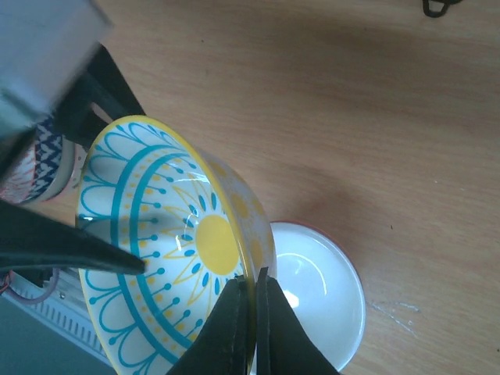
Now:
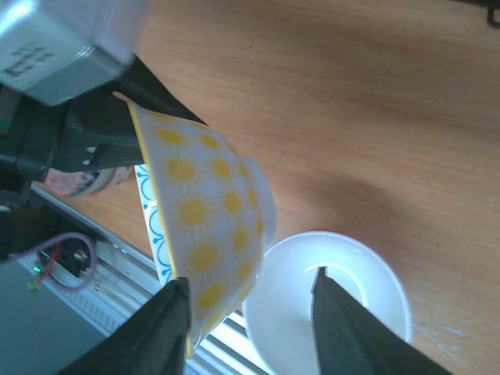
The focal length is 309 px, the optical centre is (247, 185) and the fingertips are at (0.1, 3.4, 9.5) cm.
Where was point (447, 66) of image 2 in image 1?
[391, 55]
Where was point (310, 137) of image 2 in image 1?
[266, 129]
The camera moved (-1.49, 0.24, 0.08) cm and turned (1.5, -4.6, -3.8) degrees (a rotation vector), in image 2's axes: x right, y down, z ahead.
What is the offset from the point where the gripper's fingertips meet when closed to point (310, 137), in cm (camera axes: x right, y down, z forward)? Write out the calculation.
In image 1: (266, 129)
Lens distortion: small
With the camera's turn undone = (266, 129) rotated by (-1.5, 4.6, 3.8) degrees = (294, 139)
Shift in x = 294 - 310 = -16 px
Pixels from centre = 294 - 247 = 47 px
Depth = (focal length * move right - pixels from centre * move ahead) / shift = (309 * (-1.49) - 47 * 0.08) / (-16) = (-460.41 - 3.76) / (-16) = -464.17 / (-16) = 29.0 cm
Right of the camera = (x - centre x) * depth / focal length = (310 - 247) * 29.0 / 309 = 5.9 cm
Down from the camera = (y - centre y) * depth / focal length = (137 - 185) * 29.0 / 309 = -4.5 cm
Offset = (right, down, depth) - fingertips = (5.9, -4.5, 29.0) - (0.1, 3.4, 9.5) = (5.8, -7.9, 19.5) cm
Between the fingers? no
